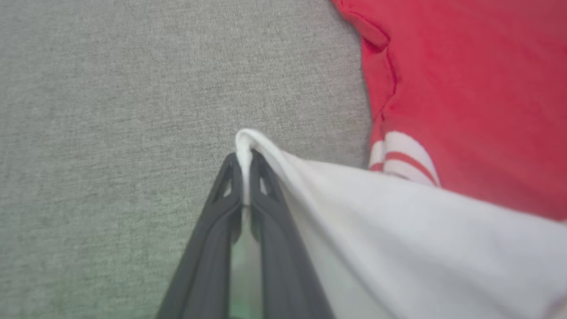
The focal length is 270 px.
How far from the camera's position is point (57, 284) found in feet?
0.29

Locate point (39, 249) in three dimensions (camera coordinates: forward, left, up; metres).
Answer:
(0.092, 0.090, -0.034)

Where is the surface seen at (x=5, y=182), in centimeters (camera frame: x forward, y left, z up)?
(10.0, 11.5, -1.0)

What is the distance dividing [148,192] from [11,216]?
0.06 m

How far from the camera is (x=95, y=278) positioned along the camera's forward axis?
0.296 feet

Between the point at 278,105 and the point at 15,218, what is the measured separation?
0.382 ft

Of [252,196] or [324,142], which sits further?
[324,142]

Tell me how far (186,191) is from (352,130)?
0.244 feet

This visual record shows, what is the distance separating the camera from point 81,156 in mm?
107

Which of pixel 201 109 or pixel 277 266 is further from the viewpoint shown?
pixel 201 109

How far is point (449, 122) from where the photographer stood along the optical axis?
0.423ft

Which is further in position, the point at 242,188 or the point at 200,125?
the point at 200,125

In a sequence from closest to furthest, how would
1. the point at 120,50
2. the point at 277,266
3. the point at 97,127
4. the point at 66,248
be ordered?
the point at 277,266
the point at 66,248
the point at 97,127
the point at 120,50

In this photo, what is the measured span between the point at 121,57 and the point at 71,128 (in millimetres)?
46

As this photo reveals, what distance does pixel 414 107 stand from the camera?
0.422 ft

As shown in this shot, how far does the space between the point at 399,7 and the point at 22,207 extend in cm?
21.5

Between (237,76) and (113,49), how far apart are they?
71mm

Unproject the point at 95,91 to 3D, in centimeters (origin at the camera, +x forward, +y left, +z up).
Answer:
(12.2, 9.1, 3.3)

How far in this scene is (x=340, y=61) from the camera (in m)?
0.14

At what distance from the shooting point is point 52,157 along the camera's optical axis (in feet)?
0.35

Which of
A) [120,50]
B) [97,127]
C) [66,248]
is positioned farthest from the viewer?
[120,50]

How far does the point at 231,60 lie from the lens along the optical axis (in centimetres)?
13.4

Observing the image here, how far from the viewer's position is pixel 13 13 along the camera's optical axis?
5.81 inches
